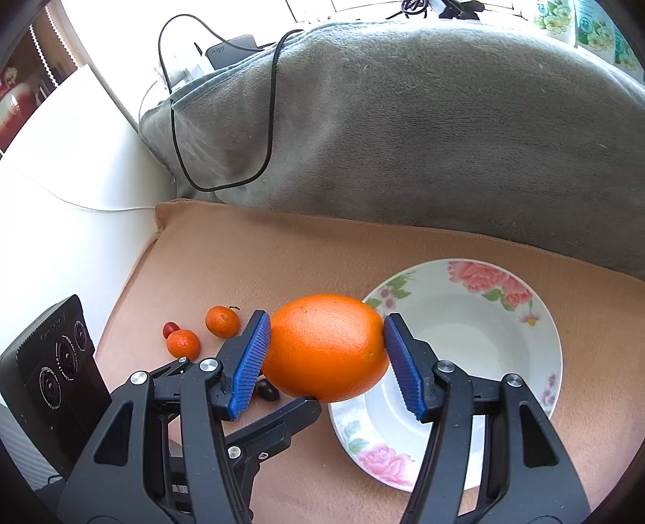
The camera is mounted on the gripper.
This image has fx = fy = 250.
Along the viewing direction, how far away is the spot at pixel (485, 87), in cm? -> Maybe 8.8 centimetres.
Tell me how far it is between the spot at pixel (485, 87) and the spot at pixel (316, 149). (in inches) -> 5.1 inches
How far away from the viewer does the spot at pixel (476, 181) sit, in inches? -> About 5.6 inches.
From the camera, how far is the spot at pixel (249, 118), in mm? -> 191 millimetres, roughly.
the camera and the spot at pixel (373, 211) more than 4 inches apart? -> Yes
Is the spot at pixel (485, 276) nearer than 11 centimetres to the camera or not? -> No
